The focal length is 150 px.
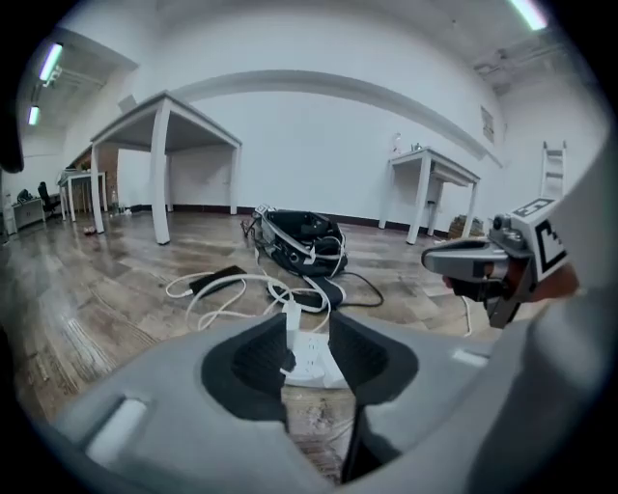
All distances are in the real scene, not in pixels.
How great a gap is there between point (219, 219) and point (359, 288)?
1280mm

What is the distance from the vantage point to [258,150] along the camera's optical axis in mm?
1296

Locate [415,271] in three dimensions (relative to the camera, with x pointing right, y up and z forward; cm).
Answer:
(51.1, -13.3, 59.8)

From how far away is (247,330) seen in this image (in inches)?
2.67

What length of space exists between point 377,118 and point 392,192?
0.836 meters

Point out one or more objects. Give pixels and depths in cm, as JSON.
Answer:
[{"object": "strip", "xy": [312, 365], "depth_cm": 18.9}, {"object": "upright white charger", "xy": [293, 322], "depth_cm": 20.2}]

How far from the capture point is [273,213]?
0.732 metres

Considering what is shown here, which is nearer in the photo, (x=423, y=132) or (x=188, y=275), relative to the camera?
(x=188, y=275)

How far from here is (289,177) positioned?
4.579ft

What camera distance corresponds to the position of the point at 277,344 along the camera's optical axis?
88mm

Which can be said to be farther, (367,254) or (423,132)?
(423,132)

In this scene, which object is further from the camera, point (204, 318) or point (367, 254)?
point (367, 254)

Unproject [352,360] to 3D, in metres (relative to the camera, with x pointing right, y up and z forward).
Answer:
(0.024, -0.064, 0.065)

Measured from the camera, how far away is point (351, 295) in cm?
42.0

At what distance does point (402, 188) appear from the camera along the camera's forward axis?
142.9 centimetres

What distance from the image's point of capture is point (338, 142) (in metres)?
1.278

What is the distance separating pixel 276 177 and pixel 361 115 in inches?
43.87

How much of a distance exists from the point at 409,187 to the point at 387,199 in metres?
0.335
